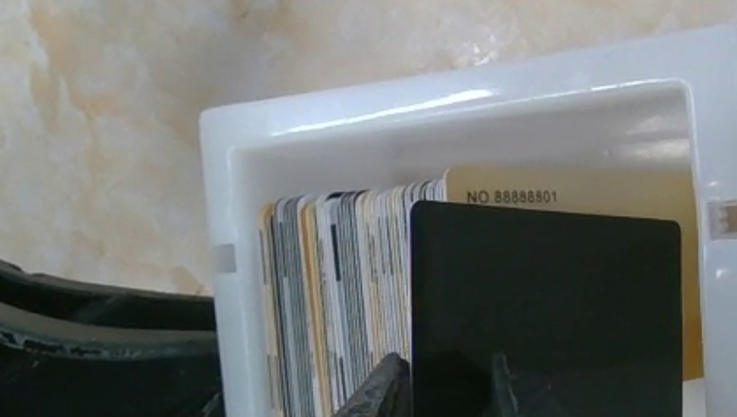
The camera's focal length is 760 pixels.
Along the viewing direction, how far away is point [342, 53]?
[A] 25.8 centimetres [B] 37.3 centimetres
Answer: A
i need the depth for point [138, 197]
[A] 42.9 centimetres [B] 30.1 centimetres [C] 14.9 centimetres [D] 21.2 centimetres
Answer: B
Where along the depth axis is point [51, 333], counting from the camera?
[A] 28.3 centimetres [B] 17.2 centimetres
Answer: B
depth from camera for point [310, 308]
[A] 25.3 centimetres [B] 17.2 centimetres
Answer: B
